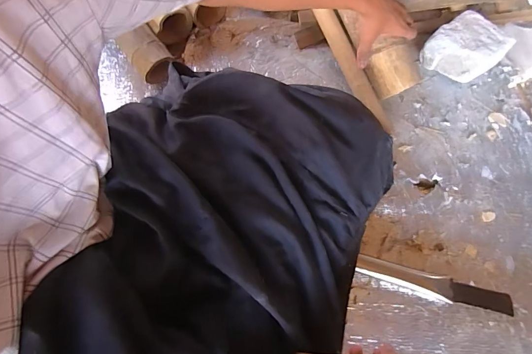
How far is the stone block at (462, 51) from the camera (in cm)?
72.5
